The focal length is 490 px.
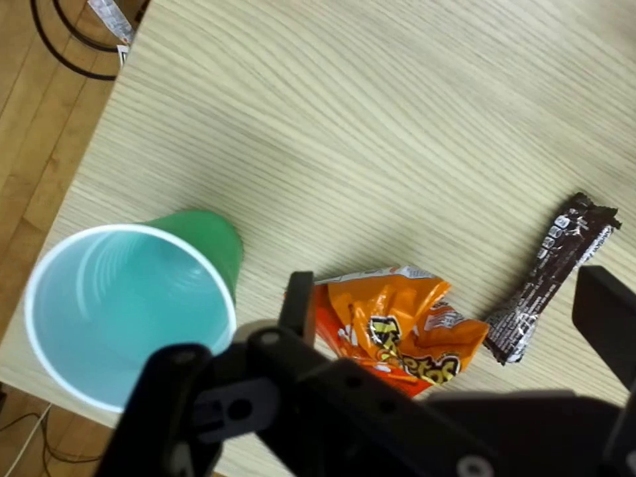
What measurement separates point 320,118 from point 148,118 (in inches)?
4.32

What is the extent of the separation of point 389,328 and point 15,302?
1180 mm

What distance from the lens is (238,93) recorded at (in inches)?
12.39

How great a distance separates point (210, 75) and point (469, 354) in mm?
237

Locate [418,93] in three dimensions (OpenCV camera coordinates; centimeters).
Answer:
(6.5, -9.4, 31.1)

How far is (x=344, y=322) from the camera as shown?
0.313 meters

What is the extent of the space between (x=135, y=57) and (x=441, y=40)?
0.627ft

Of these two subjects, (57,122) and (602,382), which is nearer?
(602,382)

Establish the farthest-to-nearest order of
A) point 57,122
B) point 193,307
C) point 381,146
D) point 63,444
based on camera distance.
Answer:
point 63,444 > point 57,122 > point 381,146 > point 193,307

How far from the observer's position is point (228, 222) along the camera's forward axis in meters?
0.332

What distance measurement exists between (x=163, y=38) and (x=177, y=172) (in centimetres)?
8.3

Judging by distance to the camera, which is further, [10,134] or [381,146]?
[10,134]

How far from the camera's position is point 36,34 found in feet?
3.355

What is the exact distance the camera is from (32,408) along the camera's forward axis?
4.354 feet

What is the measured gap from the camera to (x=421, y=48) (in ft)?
0.996

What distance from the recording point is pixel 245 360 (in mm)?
115

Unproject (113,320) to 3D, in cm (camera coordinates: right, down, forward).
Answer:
(-10.4, 4.2, 25.7)

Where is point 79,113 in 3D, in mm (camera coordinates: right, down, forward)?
(-499, -263, 1064)

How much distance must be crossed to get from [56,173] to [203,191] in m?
0.922

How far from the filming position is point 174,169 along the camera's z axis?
0.329 metres

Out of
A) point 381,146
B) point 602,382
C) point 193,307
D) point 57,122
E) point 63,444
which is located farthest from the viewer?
point 63,444

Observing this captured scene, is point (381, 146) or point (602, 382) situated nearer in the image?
point (381, 146)

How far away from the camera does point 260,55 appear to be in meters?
0.308
